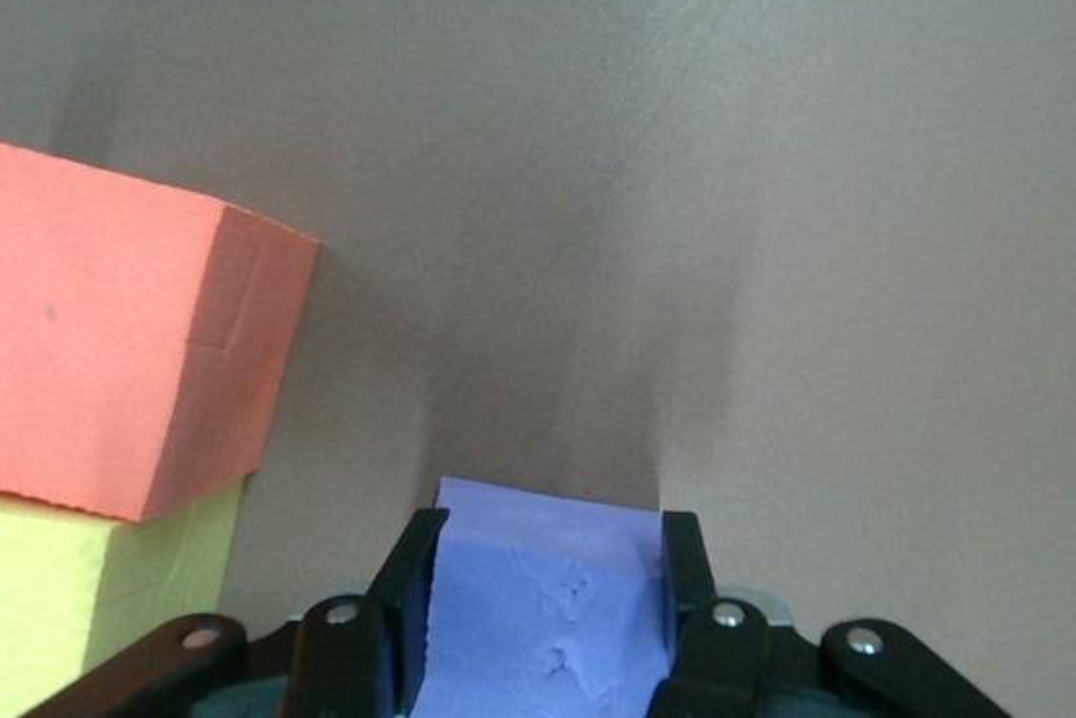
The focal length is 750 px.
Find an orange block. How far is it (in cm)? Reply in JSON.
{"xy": [140, 305], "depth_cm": 13.7}
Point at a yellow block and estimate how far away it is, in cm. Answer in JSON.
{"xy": [72, 587], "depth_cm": 13.2}
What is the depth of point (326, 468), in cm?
19.6
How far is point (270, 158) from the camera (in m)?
0.200
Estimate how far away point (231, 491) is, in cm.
18.6
